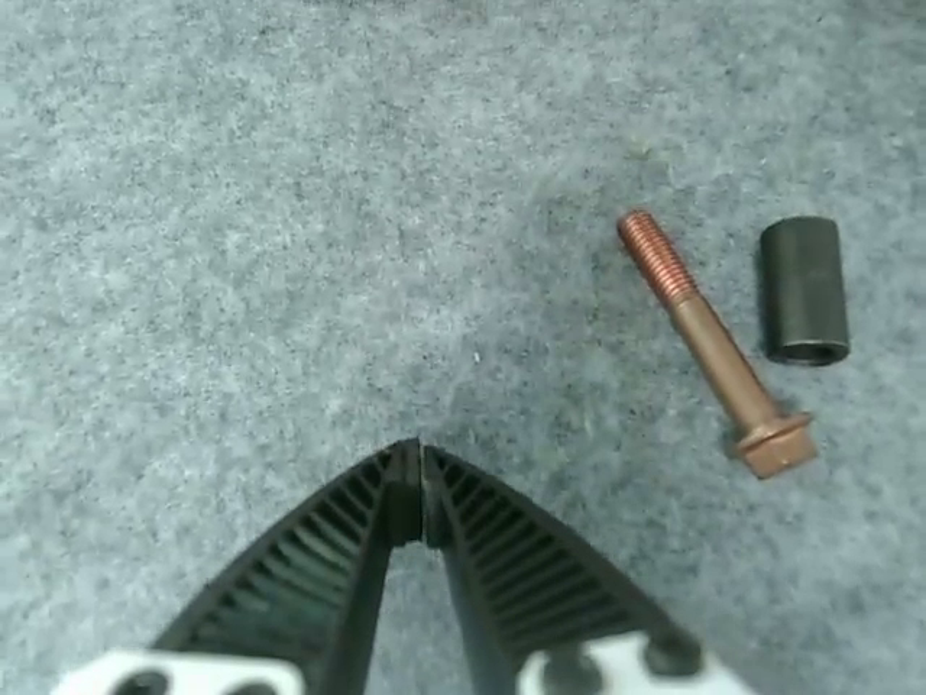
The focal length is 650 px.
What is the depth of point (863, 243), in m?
0.178
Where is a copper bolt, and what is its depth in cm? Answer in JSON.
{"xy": [776, 442], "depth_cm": 14.6}
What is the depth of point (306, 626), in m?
0.083
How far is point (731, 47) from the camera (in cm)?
20.1
